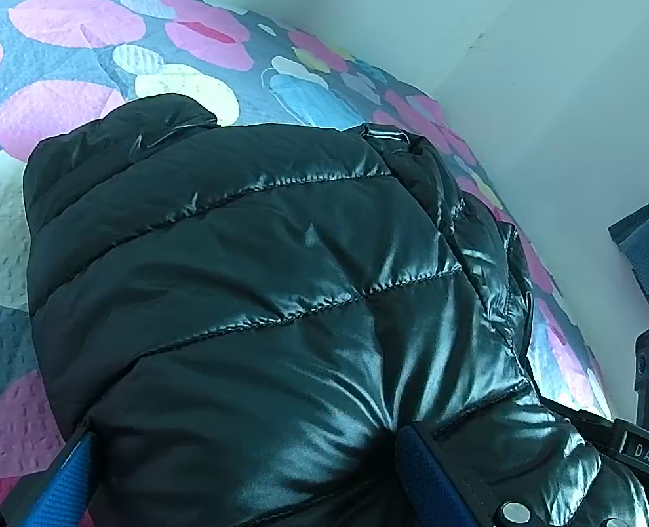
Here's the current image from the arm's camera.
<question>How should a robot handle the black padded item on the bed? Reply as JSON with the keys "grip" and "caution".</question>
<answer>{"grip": "pinch a fold of the fabric firmly enough that the smooth surface doesn't slip", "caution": "lift slowly and avoid snagging or tearing the fabric and stitching"}</answer>
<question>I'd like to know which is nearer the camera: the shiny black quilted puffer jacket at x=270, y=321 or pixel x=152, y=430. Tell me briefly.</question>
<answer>It looks like pixel x=152, y=430 is nearer.</answer>
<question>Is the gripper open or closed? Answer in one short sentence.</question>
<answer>The gripper is open, with its two blue-padded fingers spread apart.</answer>
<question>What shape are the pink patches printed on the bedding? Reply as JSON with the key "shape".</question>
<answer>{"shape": "rounded ovals"}</answer>
